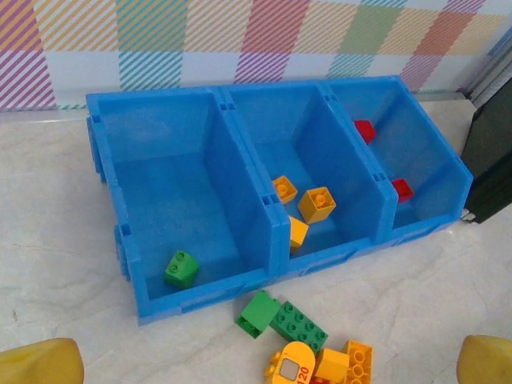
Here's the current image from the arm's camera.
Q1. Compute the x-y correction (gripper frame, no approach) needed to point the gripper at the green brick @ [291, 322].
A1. 3.0 cm to the right and 22.8 cm down

